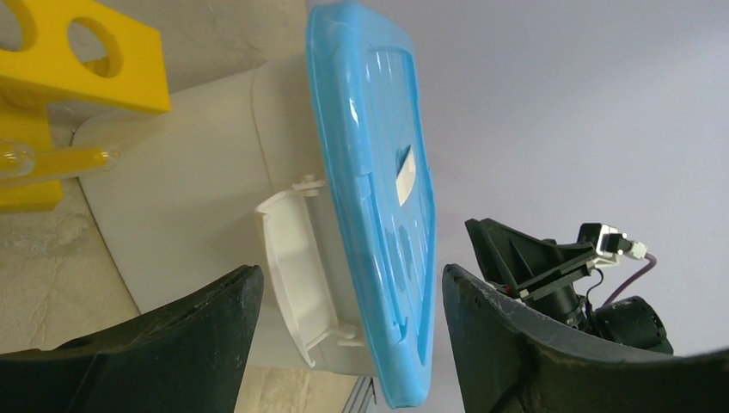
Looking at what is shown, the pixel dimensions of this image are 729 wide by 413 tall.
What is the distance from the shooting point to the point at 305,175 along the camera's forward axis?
17.6 cm

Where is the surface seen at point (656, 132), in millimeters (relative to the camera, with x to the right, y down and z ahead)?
(457, -123, 582)

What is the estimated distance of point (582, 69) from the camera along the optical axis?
59.4 cm

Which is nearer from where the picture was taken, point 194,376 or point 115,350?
point 115,350

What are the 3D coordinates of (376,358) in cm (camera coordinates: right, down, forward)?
(0.3, 7.7, 19.2)

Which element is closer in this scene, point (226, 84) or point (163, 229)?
point (226, 84)

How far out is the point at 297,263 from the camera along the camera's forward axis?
180 mm

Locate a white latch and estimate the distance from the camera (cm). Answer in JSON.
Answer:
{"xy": [297, 267], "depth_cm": 18.0}

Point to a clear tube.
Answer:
(60, 162)

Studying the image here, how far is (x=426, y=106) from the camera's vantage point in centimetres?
65.6

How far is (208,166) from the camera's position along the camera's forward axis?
19.2 centimetres

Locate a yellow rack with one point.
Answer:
(82, 56)

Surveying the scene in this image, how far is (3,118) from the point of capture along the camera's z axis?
0.18 metres

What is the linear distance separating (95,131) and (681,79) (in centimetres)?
75.1

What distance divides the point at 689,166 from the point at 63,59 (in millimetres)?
762

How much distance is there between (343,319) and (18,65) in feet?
0.54

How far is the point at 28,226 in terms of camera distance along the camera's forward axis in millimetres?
195

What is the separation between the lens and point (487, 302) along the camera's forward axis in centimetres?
10.1

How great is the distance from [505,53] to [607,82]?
167 mm

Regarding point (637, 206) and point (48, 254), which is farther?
point (637, 206)
